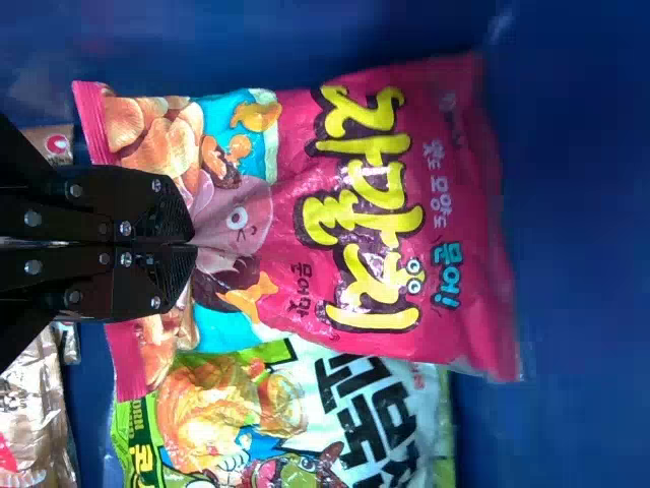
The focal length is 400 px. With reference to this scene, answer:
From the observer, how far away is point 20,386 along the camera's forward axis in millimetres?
244

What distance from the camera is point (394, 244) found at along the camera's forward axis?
20.6cm

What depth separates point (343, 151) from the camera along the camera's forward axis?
207 mm

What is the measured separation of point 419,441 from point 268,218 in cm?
17.6

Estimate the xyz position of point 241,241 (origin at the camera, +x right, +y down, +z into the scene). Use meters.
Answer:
(-0.044, 0.000, 0.199)

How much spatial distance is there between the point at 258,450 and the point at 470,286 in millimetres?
154

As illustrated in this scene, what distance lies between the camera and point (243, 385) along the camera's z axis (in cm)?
24.4

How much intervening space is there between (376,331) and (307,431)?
8.0 centimetres

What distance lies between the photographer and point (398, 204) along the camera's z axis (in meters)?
0.205

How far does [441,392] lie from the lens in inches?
10.43

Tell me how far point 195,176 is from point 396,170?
0.104 m

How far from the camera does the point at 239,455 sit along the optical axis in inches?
9.08

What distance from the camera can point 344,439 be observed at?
0.784 feet

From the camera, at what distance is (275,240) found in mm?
202

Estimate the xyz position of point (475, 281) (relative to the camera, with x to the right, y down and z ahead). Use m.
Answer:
(0.076, 0.021, 0.207)

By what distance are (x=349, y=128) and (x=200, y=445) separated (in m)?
0.199

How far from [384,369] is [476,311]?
77mm

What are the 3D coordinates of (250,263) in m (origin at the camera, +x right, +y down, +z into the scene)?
(-0.040, 0.011, 0.204)
